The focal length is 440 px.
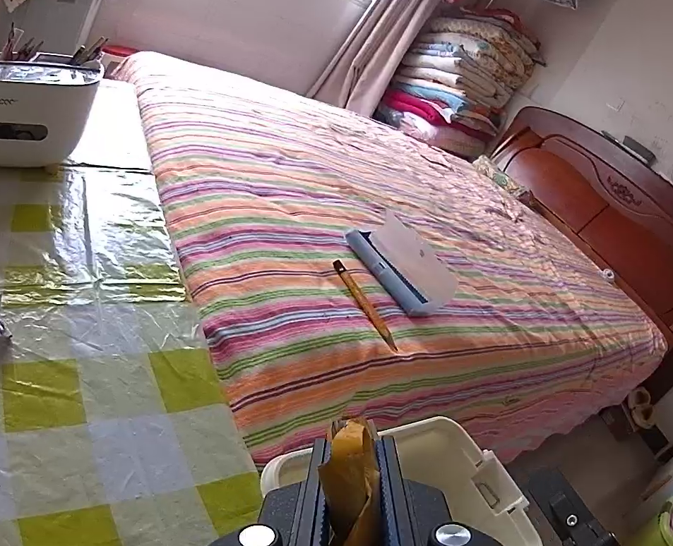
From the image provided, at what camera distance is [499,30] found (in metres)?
2.267

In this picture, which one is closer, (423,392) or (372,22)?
(423,392)

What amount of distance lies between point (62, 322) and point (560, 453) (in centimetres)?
151.8

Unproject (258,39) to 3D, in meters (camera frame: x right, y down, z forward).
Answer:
(-0.499, -1.524, 2.483)

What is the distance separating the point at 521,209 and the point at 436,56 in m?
1.306

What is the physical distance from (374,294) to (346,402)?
154mm

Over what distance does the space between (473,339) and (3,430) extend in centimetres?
52.3

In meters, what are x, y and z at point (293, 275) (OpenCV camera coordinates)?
(-0.047, 0.002, 0.473)

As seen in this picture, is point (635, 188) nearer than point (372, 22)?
Yes

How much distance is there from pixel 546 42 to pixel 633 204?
1.310 m

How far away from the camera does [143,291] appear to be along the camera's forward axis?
1.151ft

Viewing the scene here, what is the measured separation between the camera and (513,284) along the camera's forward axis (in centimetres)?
83.6

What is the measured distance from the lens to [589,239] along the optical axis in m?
1.956

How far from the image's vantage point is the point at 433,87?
2532 mm

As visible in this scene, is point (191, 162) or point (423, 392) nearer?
point (423, 392)

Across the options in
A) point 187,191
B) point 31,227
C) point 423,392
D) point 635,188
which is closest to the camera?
point 31,227

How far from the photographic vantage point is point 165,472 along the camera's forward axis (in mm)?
227

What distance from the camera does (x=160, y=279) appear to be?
1.230 feet

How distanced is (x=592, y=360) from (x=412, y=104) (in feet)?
7.175

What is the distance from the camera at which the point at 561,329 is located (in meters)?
0.799

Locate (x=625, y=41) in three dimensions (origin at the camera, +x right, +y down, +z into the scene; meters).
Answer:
(1.680, -1.501, 1.924)

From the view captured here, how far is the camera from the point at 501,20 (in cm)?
229.9

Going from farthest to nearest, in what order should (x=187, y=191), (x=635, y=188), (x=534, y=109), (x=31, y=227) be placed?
1. (x=534, y=109)
2. (x=635, y=188)
3. (x=187, y=191)
4. (x=31, y=227)
